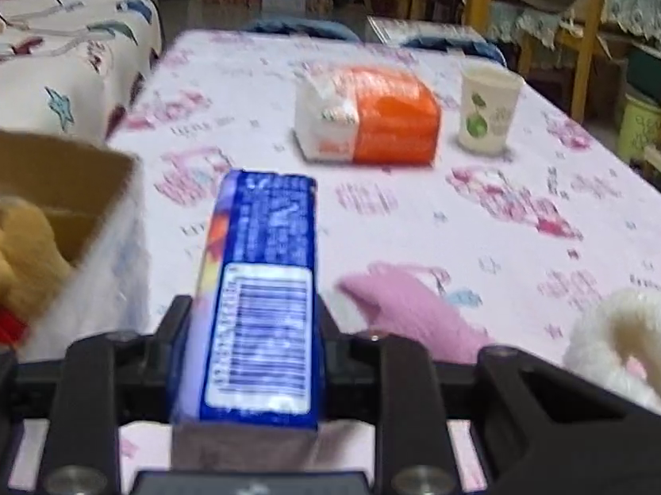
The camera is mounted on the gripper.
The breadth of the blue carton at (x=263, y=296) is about 2 cm.
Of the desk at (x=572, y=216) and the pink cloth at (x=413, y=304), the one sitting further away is the desk.
